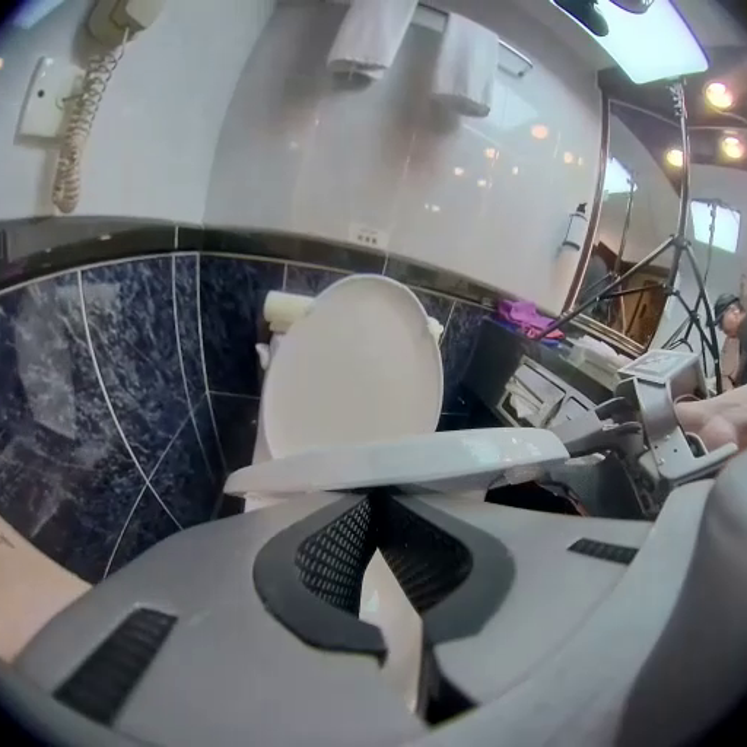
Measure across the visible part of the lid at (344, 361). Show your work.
Real size ≈ 31.5 cm
Opposite edges: (268, 374), (436, 347)
Size in pixels = √((436 − 268)² + (374 − 347)²) = 170 px
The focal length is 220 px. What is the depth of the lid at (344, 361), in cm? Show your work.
Distance = focal length × real size / size in pixels = 220 × 31.5 / 170 = 40.8 cm
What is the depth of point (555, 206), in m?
0.489
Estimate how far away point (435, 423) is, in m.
0.465
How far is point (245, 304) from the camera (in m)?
0.508
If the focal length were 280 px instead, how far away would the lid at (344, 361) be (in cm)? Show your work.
Distance = focal length × real size / size in pixels = 280 × 31.5 / 170 = 51.9 cm
